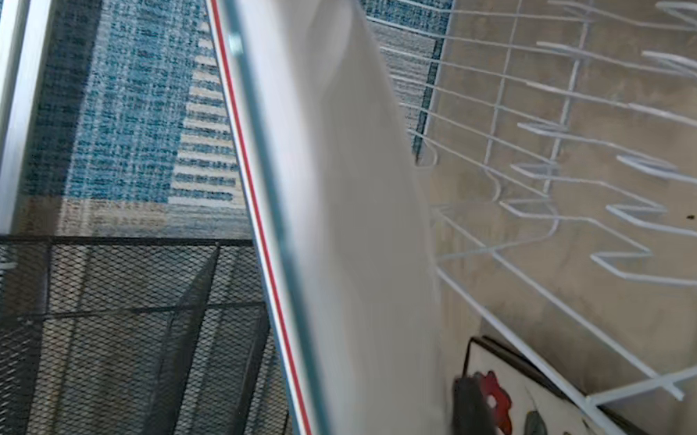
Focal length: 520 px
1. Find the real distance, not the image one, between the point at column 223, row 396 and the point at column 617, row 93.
They're about 502 millimeters apart.
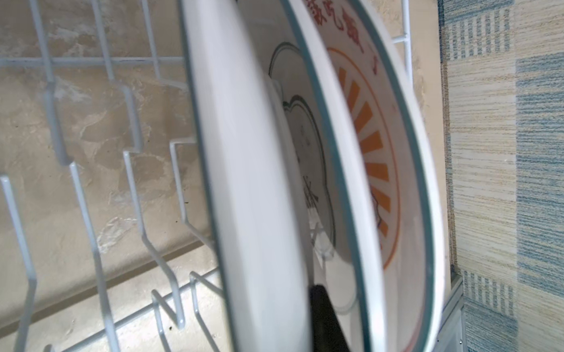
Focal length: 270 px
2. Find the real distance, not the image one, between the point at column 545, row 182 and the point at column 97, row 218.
They're about 630 millimeters apart.
